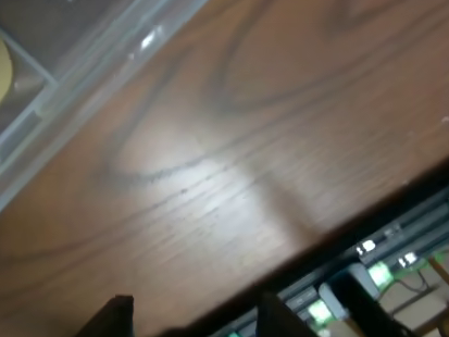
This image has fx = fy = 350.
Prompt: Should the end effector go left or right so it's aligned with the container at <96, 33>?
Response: left

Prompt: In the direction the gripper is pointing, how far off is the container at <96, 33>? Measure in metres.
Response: 0.165 m

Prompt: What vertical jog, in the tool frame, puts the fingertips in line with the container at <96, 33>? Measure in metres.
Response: up: 0.062 m

